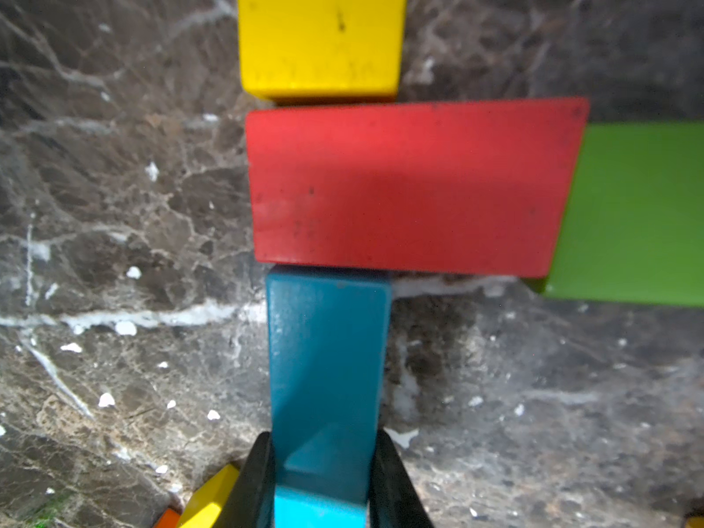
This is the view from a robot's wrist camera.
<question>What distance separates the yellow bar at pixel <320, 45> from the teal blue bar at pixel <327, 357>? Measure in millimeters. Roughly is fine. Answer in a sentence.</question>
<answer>The straight-line distance between the yellow bar at pixel <320, 45> and the teal blue bar at pixel <327, 357> is 57 mm.</answer>
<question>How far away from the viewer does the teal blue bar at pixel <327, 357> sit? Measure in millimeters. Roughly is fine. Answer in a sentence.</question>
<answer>The distance between the lens and the teal blue bar at pixel <327, 357> is 67 mm.</answer>
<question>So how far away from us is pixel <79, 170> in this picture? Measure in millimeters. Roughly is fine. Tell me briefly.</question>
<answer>Pixel <79, 170> has a depth from the camera of 78 mm.</answer>
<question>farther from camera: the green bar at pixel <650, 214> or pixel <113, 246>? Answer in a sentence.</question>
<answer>In terms of distance to the camera, between the green bar at pixel <650, 214> and pixel <113, 246> the larger belongs to pixel <113, 246>.</answer>
